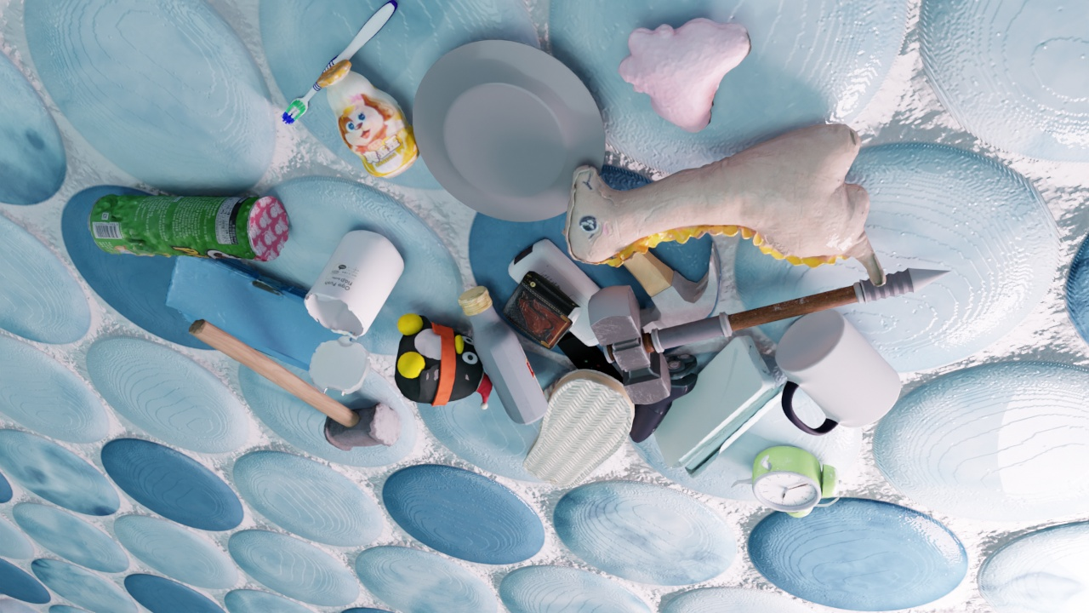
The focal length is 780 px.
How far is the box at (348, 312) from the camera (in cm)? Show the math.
Opposite edges: (374, 231), (319, 388)
True span parallel to the image plane ~ 18.2 cm
Apparent span = sqrt((374 - 319)**2 + (388 - 231)**2) = 166 px
Distance from the camera = focal length * true span / apparent span = 780 * 18.2 / 166 = 85.5 cm
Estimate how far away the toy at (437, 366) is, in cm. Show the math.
Opposite edges: (395, 380), (490, 380)
True span parallel to the image plane ~ 11.4 cm
Apparent span = 490 - 395 = 95 px
Distance from the camera = focal length * true span / apparent span = 780 * 11.4 / 95 = 93.6 cm
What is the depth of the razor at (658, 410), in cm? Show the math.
Opposite edges: (689, 353), (636, 442)
True span parallel to the image plane ~ 11.9 cm
Apparent span = sqrt((689 - 636)**2 + (442 - 353)**2) = 104 px
Distance from the camera = focal length * true span / apparent span = 780 * 11.9 / 104 = 89.2 cm
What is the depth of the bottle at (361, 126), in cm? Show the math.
Opposite edges: (338, 62), (400, 174)
True span parallel to the image plane ~ 11.9 cm
Apparent span = sqrt((400 - 338)**2 + (174 - 62)**2) = 128 px
Distance from the camera = focal length * true span / apparent span = 780 * 11.9 / 128 = 72.5 cm
